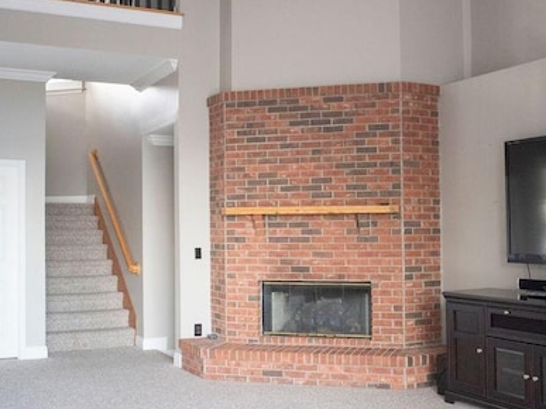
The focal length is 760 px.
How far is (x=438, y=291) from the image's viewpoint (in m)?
6.29

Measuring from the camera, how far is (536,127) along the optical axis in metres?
5.47

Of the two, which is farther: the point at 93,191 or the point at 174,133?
the point at 93,191

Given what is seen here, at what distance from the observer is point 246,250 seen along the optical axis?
656 cm

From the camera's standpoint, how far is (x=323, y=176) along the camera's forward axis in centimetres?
634

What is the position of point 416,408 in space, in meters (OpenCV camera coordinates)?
(0.99, 1.40, 5.21)

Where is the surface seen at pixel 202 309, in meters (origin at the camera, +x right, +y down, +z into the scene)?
(-0.64, 0.96, 6.98)

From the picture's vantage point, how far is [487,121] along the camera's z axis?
19.4 feet

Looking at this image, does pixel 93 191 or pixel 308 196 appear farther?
pixel 93 191

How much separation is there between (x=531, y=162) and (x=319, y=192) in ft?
5.76

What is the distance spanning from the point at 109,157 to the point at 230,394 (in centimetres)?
460

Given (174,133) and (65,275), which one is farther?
(65,275)

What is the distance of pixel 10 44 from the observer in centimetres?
642

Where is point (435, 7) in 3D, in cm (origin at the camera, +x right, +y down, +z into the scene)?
(141, -170, 657)

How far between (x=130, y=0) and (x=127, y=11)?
571 mm

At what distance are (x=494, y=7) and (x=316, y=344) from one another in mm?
3263

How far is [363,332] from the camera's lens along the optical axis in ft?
20.5

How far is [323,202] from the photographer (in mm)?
6326

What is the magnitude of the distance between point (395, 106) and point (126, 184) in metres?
3.84

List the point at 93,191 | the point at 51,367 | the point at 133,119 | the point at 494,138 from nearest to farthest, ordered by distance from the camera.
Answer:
the point at 494,138, the point at 51,367, the point at 133,119, the point at 93,191

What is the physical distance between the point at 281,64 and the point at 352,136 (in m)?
0.94

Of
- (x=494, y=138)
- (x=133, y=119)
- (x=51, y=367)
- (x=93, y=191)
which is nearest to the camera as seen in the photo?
(x=494, y=138)

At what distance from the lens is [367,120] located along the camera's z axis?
625 centimetres
